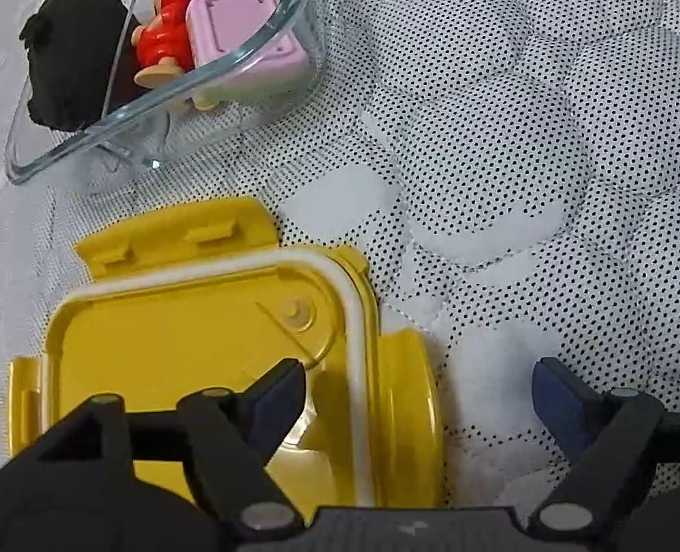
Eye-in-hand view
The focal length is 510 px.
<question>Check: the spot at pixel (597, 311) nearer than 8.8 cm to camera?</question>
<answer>Nope</answer>
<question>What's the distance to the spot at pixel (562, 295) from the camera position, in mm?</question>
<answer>154 mm</answer>
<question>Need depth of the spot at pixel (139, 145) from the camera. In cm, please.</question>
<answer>26.1 cm</answer>
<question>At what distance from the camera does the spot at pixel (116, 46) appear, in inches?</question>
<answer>9.0 in</answer>
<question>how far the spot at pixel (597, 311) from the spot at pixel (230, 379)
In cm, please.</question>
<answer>13.6 cm</answer>
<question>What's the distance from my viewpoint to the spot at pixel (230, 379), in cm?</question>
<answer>19.2 cm</answer>
